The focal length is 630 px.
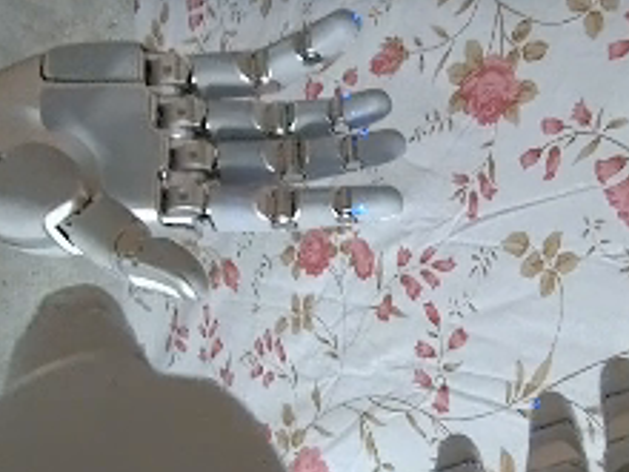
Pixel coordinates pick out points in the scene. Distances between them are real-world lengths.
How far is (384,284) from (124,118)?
34.5cm

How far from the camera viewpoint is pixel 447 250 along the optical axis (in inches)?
22.70

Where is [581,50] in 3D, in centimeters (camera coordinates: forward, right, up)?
(51.3, 21.7, 13.6)

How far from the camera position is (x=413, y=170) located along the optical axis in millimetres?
620

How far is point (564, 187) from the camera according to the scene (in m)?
0.502

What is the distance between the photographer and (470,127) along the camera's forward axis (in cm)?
58.0

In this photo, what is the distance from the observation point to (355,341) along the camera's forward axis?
2.108 feet

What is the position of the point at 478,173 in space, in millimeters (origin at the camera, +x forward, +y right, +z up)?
(567, 149, 50)

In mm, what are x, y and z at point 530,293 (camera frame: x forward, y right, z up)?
(507, 180, -44)

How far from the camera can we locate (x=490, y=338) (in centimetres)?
52.8

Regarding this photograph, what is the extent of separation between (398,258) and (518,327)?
14.6 centimetres

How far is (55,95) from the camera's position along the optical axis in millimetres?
342

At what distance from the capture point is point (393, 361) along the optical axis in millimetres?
603

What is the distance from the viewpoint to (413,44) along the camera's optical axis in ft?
2.111
